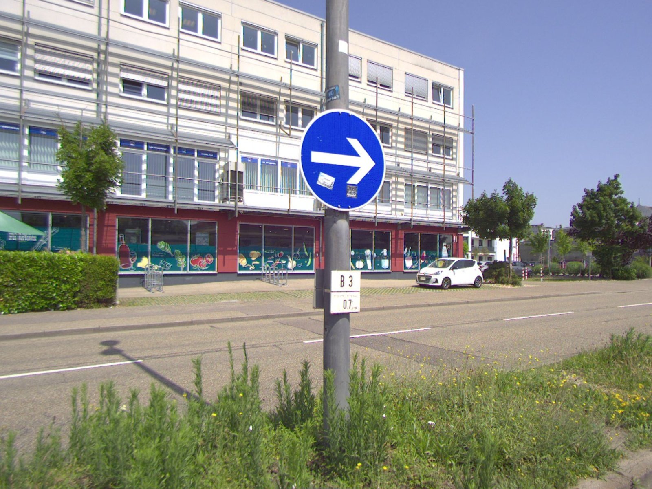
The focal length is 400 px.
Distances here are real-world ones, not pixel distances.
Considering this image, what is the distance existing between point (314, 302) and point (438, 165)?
702 inches

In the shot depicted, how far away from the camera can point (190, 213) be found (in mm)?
18726

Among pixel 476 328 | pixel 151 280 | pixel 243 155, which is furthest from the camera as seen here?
pixel 243 155

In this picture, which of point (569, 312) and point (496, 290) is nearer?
point (569, 312)

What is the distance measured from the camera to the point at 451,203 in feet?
91.2

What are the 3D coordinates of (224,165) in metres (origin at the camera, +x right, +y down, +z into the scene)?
(-4.80, -3.57, 18.89)

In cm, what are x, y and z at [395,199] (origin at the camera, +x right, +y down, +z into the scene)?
(42, -26, 244)

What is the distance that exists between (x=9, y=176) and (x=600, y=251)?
34.7m

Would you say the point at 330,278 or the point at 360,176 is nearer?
the point at 360,176

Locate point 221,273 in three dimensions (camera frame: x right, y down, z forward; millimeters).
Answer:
(-5101, 1374, 19512)

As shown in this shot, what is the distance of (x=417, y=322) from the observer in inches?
374

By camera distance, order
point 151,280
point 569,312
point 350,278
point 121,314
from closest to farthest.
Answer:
point 121,314 → point 569,312 → point 151,280 → point 350,278

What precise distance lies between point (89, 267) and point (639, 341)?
12.3 meters

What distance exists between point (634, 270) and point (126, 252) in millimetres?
34421

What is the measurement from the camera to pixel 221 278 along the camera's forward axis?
1920 cm

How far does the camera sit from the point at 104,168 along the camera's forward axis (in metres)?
12.0

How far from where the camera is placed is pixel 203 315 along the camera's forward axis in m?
10.2

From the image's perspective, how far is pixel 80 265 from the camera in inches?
438

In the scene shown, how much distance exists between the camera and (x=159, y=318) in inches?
382

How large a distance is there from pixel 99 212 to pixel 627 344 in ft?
59.1

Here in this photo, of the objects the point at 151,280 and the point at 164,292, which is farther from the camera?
the point at 151,280

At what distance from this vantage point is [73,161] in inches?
454

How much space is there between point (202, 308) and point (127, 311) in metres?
1.92
